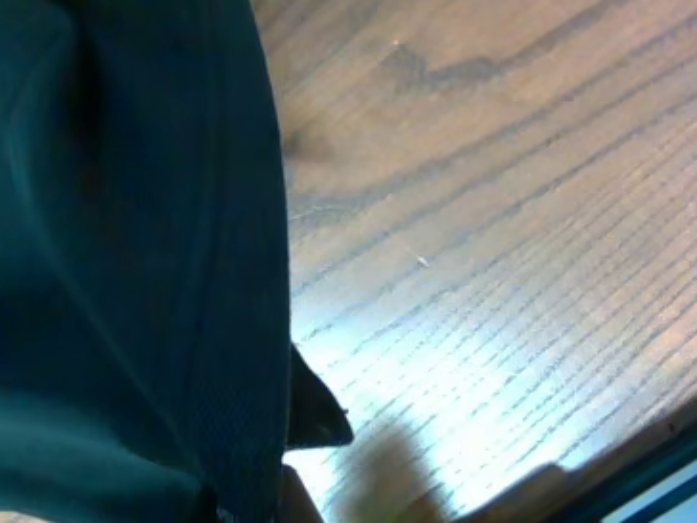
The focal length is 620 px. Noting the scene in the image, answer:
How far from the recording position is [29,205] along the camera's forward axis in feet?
0.765

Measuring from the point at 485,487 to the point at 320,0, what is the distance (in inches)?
8.85

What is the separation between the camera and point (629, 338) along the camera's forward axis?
0.945 ft

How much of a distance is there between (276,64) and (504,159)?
102mm

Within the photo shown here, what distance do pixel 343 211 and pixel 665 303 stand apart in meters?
0.143

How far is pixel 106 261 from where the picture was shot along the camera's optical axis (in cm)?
22.5

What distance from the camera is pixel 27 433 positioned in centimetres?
23.5

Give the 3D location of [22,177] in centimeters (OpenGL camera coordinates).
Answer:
(-12.9, 3.4, -23.1)

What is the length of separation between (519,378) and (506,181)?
0.087 meters

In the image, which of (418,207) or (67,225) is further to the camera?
(418,207)

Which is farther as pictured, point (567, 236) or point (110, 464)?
point (567, 236)

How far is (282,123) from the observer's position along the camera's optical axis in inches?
10.27

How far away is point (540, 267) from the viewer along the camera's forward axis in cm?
28.0

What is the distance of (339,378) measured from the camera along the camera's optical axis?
0.920 ft

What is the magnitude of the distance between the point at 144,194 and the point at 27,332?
7.8 cm

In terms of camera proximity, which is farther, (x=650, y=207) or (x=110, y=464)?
(x=650, y=207)

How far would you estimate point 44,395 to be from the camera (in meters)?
0.231

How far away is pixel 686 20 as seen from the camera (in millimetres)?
269

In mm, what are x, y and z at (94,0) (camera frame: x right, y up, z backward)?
(-98, 102, -233)

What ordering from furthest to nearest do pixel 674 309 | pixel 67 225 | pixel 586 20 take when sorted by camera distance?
1. pixel 674 309
2. pixel 586 20
3. pixel 67 225

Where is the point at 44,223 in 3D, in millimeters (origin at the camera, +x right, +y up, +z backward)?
(-120, 16, -231)

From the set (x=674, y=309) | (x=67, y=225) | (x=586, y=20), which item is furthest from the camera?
(x=674, y=309)
